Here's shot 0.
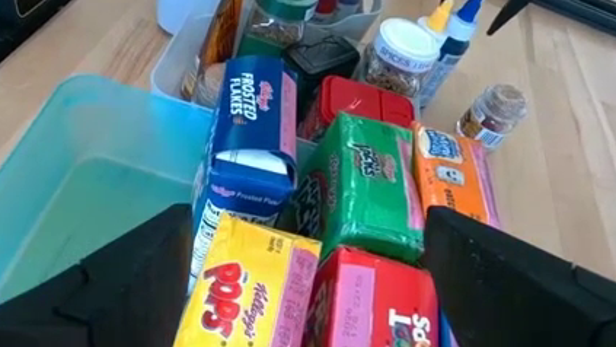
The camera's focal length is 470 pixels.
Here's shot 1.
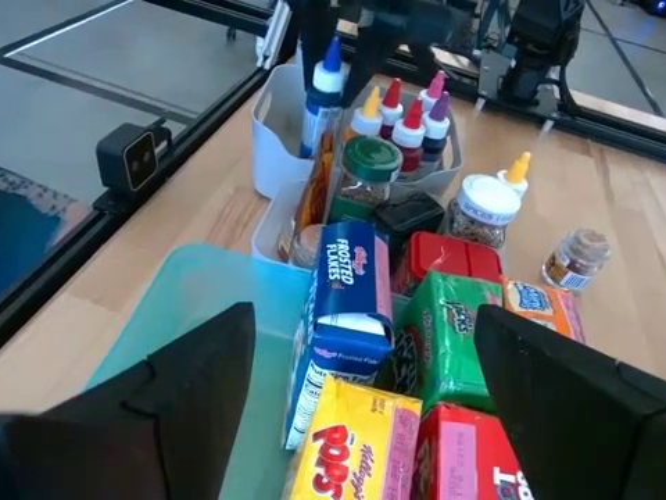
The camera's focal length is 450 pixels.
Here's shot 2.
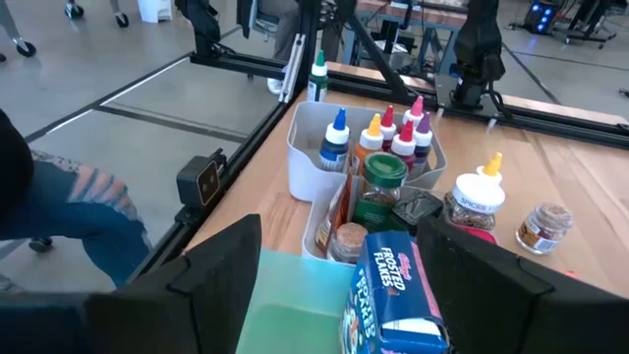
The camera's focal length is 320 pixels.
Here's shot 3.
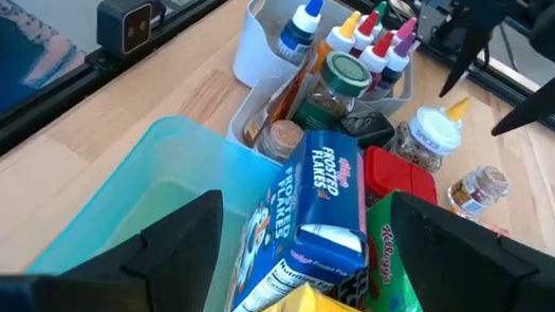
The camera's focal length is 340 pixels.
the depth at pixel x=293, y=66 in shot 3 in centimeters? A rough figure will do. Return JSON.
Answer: {"result_cm": 33}
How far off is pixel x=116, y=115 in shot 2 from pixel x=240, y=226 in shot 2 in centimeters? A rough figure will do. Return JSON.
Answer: {"result_cm": 245}
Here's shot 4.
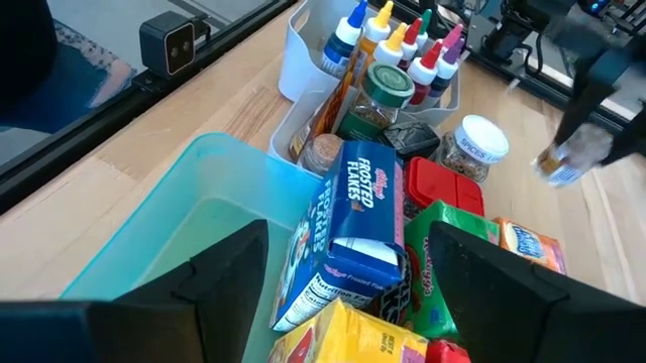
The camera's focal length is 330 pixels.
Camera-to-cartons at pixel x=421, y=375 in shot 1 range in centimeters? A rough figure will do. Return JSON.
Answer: {"result_cm": 22}
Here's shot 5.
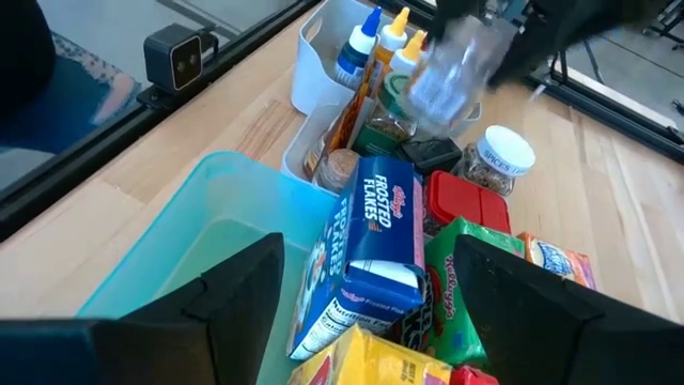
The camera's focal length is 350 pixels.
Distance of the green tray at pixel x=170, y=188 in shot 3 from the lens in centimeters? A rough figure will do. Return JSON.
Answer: {"result_cm": 28}
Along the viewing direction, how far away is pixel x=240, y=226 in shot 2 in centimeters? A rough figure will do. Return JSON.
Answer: {"result_cm": 9}
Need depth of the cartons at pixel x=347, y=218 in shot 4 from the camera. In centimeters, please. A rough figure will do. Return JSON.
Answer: {"result_cm": 15}
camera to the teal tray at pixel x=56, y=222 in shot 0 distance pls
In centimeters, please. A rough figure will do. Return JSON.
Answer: {"result_cm": 28}
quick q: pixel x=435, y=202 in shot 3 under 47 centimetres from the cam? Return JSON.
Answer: {"result": true}
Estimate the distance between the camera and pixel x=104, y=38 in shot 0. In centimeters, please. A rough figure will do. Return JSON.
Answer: {"result_cm": 39}
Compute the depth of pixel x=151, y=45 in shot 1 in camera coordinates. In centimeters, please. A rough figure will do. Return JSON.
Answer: {"result_cm": 246}
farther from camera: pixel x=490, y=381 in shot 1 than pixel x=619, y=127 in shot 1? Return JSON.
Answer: {"result": false}
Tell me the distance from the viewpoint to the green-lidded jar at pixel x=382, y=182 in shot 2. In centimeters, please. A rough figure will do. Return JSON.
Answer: {"result_cm": 31}
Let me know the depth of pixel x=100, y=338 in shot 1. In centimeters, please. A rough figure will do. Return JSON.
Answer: {"result_cm": 31}
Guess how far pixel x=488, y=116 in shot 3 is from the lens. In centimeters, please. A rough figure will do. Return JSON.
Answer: {"result_cm": 59}
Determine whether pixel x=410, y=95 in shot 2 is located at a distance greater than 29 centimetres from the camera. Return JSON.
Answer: {"result": true}
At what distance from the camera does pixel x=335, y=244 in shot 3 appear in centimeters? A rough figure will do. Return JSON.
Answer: {"result_cm": 15}
